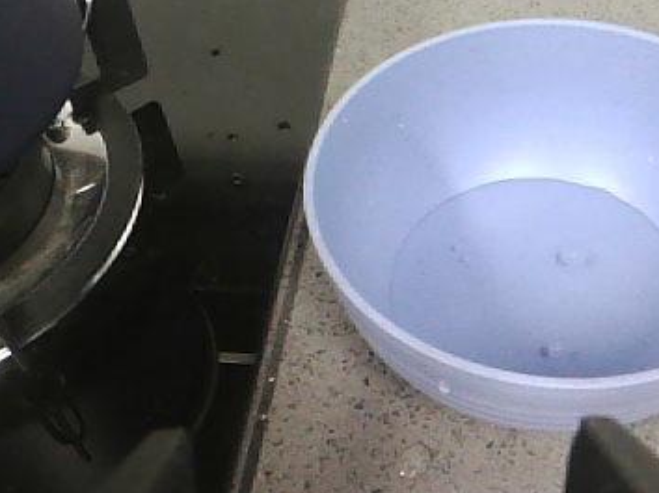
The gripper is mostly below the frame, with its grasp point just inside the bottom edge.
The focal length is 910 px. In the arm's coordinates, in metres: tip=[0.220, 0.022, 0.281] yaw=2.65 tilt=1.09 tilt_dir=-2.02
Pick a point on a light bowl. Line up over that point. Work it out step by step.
Light bowl: pixel (563, 214)
Where the gripper would land: below the picture
Gap right in the picture ≈ 0.057 m
Gap up in the picture ≈ 0.179 m
Picture right, in the arm's axes = (cos(yaw), sin(yaw)) = (cos(2.65), sin(2.65)) = (-0.882, 0.472)
Picture up, in the arm's axes = (-sin(yaw), cos(yaw)) = (-0.472, -0.882)
Move = gap right × picture right + gap up × picture up = 0.057 × (-0.882, 0.472) + 0.179 × (-0.472, -0.882) = (-0.135, -0.131) m
Target = tip + move = (0.220, 0.022) + (-0.135, -0.131) = (0.085, -0.109) m
Length of the move = √((-0.135)² + (-0.131)²) = 0.188 m
Lined up before the move (within 0.02 m)? 0.188 ≥ 0.02, so no
